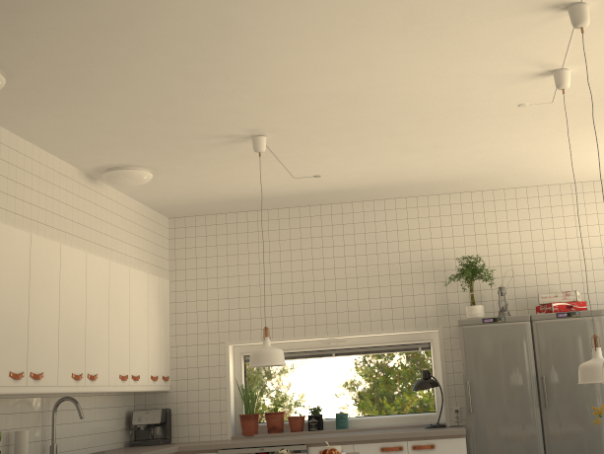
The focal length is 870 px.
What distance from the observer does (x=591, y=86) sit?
4.97 m

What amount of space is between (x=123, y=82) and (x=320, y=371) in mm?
3903

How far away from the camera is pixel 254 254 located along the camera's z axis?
25.9 ft

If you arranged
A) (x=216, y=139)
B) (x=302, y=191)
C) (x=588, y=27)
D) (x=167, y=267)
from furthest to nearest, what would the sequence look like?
(x=167, y=267)
(x=302, y=191)
(x=216, y=139)
(x=588, y=27)

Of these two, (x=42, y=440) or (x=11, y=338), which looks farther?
(x=42, y=440)

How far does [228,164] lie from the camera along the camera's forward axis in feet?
20.8

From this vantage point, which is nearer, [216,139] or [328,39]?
[328,39]

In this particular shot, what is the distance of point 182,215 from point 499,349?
3068 millimetres

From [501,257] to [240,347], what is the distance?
243 centimetres

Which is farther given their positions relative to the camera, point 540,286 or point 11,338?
point 540,286

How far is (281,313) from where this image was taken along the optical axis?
7.74m

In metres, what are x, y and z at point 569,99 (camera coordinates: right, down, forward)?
(1.62, -0.77, 5.18)

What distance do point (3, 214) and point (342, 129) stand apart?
6.89ft

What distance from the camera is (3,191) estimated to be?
5.24 meters

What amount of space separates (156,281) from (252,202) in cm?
106

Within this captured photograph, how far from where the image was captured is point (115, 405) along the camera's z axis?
7.46 metres

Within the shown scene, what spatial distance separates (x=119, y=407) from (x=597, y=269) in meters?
4.18

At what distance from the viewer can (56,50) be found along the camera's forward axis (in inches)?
164

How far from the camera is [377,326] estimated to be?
7561 millimetres

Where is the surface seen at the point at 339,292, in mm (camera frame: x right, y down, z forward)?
(330, 570, 7675)

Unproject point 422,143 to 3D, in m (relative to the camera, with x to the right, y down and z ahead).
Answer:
(0.84, -0.58, 6.01)

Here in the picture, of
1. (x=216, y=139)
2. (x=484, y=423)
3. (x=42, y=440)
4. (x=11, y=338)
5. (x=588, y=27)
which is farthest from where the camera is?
(x=484, y=423)

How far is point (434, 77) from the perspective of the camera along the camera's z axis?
4.72 m
